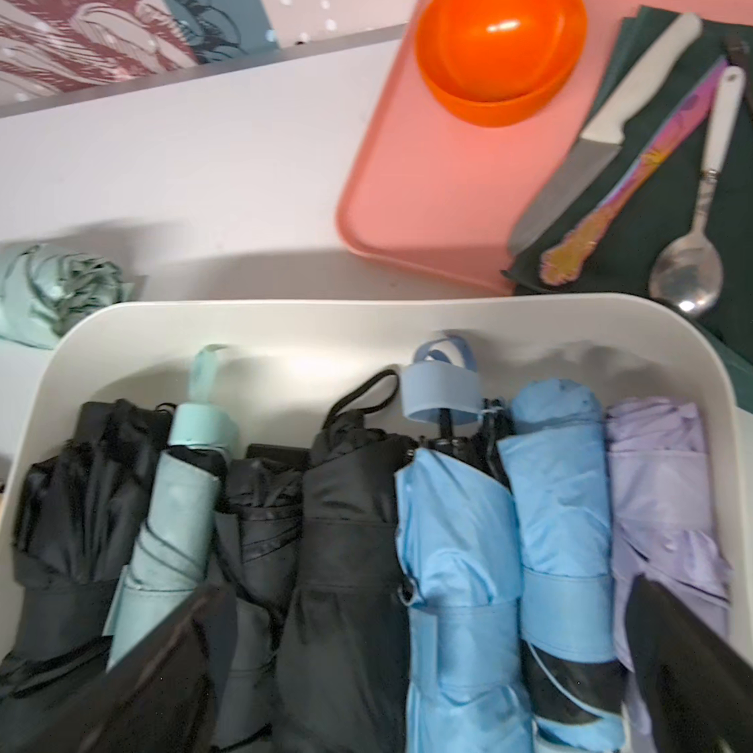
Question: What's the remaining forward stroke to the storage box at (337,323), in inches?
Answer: Roughly 7.1 inches ahead of the tips.

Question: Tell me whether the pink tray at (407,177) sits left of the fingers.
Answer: yes

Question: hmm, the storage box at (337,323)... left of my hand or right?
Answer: Easy: left.

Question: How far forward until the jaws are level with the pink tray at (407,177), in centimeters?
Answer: Close to 30.0 centimeters.

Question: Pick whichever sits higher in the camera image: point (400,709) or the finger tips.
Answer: The finger tips are higher in the camera image.

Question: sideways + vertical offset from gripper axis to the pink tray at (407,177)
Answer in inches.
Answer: Move 0.7 inches left and 1.6 inches up.

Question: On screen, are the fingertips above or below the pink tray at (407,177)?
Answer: The fingertips appear below the pink tray at (407,177) in the picture.

